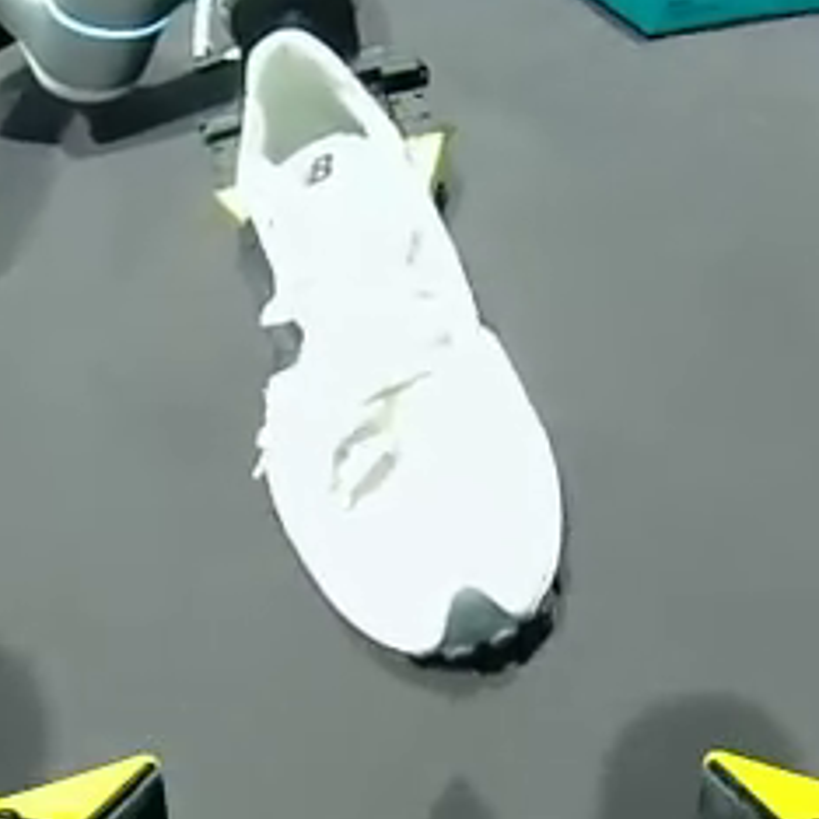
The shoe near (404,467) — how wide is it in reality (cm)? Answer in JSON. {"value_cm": 8.6}
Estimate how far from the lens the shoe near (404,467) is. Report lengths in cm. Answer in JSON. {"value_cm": 24.9}
